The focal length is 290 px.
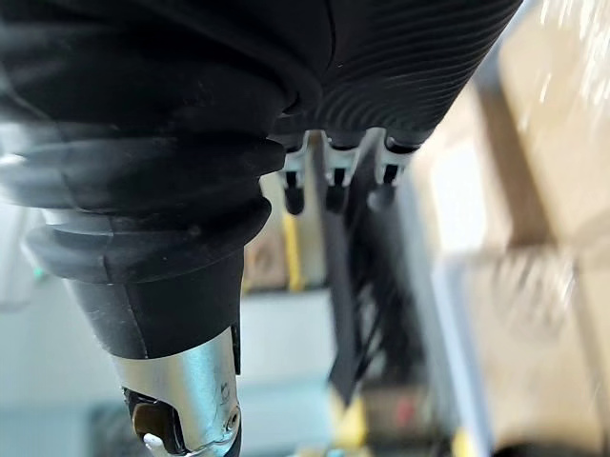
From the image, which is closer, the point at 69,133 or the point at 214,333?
the point at 69,133

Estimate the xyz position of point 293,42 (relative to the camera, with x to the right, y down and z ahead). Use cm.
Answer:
(-0.1, -3.3, 4.7)

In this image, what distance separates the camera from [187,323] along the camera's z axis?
0.060 metres

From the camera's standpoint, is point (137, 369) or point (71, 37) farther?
point (137, 369)

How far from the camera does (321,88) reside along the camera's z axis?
0.208ft

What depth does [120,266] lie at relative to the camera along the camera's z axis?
5.0cm

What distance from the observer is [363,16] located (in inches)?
1.84

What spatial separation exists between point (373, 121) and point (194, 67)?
0.058 m

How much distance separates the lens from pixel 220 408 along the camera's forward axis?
76mm

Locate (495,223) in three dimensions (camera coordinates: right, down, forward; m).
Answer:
(0.196, -0.018, 0.286)

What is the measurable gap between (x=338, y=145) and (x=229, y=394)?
10.5 centimetres

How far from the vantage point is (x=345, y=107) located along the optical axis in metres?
0.076

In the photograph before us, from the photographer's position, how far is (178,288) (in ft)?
0.182

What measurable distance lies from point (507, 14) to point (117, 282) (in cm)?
8.5

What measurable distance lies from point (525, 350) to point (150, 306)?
32.3 cm

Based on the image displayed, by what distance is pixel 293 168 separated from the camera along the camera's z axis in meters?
0.137

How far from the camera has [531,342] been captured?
0.253 m

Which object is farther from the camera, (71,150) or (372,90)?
(372,90)

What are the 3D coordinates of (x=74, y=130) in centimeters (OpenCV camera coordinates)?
(-3.1, -1.6, 4.0)

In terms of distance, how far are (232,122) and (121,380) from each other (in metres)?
0.061

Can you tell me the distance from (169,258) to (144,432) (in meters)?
0.049
